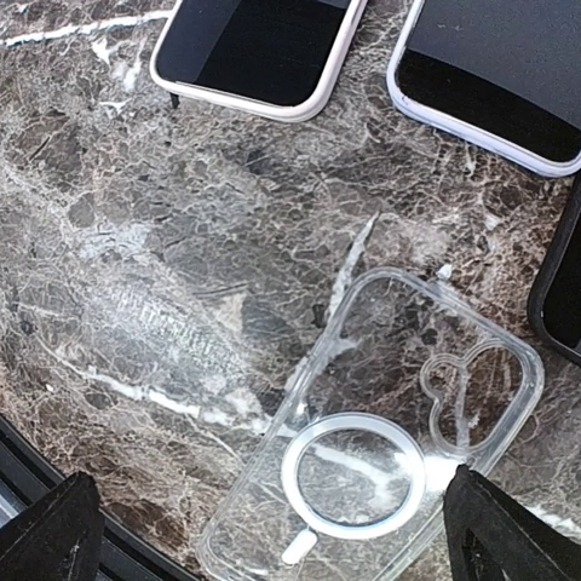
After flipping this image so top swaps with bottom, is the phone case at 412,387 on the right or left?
Right.
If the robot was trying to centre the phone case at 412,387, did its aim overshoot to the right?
No.
